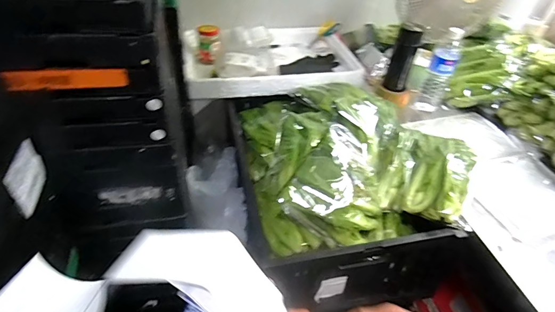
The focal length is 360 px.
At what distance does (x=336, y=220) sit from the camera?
25.94 inches

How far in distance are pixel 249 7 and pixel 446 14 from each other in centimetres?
62.0

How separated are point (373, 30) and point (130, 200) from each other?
97.5 cm

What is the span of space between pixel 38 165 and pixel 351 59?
87.5cm

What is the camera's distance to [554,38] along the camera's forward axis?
1461 mm

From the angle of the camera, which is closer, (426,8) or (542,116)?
(542,116)

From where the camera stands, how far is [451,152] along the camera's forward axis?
75.4cm

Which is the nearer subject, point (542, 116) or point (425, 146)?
point (425, 146)

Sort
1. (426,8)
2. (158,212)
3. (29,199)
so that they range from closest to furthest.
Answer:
(29,199) → (158,212) → (426,8)

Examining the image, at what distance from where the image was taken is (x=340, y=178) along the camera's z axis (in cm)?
66.7

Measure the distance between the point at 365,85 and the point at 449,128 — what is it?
0.270 meters

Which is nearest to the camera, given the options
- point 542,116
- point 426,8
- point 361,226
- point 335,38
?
point 361,226

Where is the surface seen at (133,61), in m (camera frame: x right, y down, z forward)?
(-0.171, -0.112, 0.426)

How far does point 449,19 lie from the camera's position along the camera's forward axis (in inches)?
41.31

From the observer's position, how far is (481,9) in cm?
103.7

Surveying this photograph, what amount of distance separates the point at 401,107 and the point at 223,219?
57.3cm

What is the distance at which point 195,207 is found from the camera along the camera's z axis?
0.802m

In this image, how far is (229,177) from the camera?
84.9cm

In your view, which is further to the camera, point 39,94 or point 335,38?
point 335,38

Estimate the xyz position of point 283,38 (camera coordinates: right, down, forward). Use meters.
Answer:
(0.021, -0.409, 1.250)

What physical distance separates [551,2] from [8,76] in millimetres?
1599

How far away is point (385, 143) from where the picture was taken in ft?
2.604

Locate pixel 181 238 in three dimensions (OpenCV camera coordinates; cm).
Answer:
(-8.0, 6.8, 29.7)
